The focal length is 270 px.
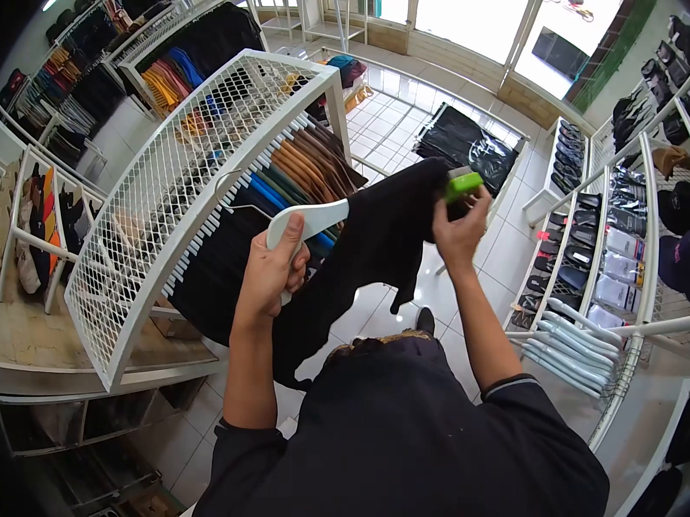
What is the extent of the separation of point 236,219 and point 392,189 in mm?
479

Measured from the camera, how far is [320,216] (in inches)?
12.44

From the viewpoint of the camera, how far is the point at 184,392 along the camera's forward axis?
1.187 metres

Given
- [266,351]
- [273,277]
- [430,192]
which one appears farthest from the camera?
[430,192]

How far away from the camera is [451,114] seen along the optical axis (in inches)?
40.24

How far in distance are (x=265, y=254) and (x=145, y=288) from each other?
1.185 ft

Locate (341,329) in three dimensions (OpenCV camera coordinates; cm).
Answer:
(-2.1, 39.5, 143.6)

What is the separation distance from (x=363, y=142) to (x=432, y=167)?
0.919m

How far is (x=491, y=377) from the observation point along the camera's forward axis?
340 mm

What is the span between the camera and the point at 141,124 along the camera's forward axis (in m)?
2.142

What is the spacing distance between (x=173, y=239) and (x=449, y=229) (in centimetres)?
51.3

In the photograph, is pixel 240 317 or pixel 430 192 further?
pixel 430 192

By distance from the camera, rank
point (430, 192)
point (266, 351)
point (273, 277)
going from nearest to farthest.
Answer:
1. point (273, 277)
2. point (266, 351)
3. point (430, 192)

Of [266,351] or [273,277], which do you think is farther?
[266,351]

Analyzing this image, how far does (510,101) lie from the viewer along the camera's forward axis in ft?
5.491

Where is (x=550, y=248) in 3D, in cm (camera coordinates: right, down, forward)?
(107.0, -5.3, 108.2)

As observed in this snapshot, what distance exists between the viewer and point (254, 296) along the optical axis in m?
0.290

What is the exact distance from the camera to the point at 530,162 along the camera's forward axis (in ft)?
5.219

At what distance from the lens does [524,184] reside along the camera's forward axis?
4.949 feet

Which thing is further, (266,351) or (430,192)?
(430,192)

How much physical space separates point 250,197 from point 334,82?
37.9 centimetres

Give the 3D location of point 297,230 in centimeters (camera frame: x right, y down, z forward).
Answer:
(-5.5, -3.2, 29.9)

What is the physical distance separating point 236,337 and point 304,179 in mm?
547
